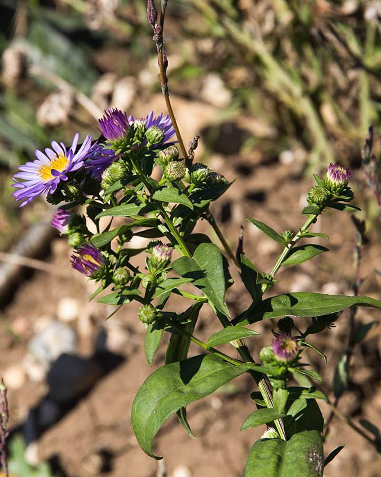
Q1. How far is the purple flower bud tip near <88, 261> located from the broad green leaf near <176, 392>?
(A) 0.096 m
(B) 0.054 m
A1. (B)

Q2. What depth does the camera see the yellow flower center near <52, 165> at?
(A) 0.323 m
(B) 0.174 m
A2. (A)

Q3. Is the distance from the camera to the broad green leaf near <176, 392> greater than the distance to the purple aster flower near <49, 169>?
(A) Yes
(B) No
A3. (B)

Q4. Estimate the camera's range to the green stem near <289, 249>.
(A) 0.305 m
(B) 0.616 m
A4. (A)

